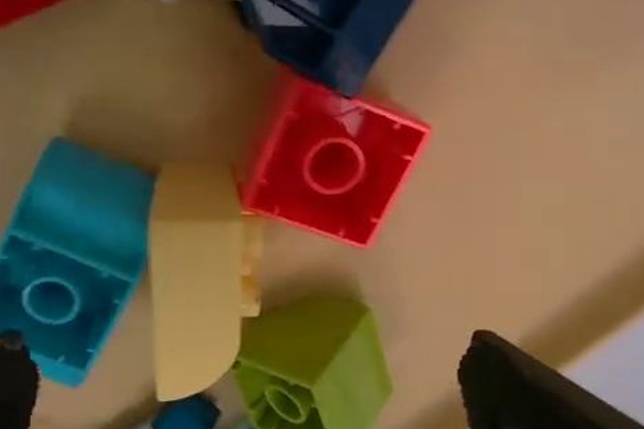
Q1. Which edge should a side-to-side scan start from, right or left, if the lime green block at pixel 322,369 is meant to come ahead of the pale yellow curved block at pixel 195,278?
A1. Right.

Q2. The teal block at pixel 58,263 would linger in the frame longest under a pan in which direction, left or right?
A2. Left.

Q3. Would a person facing the camera need to reach to their left to get the pale yellow curved block at pixel 195,278?
A3. No.

Q4. Pushing the teal block at pixel 58,263 rightward: does that bring it nearer the image centre?
A4. Yes.

Q5. Which of the small red block at pixel 336,168 or the pale yellow curved block at pixel 195,278 sits with a smaller gap to the image's upper border?
A5. The small red block.

